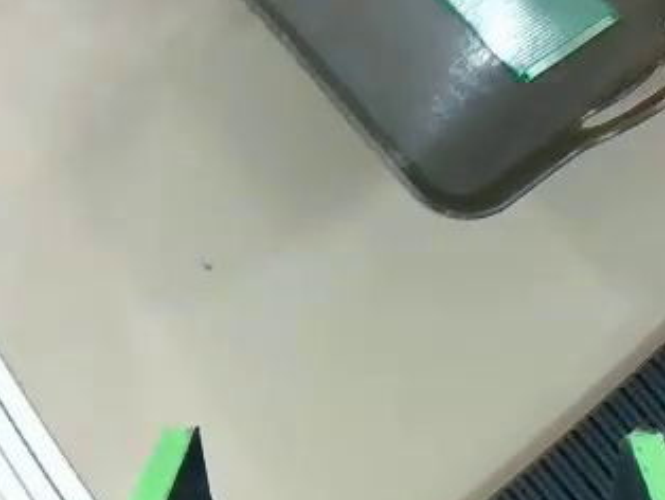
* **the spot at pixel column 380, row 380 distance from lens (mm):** 560
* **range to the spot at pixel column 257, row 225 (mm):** 598
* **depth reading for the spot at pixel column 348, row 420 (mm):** 556
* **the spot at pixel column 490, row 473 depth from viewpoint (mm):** 535
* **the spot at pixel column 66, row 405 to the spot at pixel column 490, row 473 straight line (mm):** 337
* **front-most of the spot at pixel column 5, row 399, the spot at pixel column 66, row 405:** spot at pixel column 66, row 405
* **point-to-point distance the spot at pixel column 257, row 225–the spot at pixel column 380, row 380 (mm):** 155
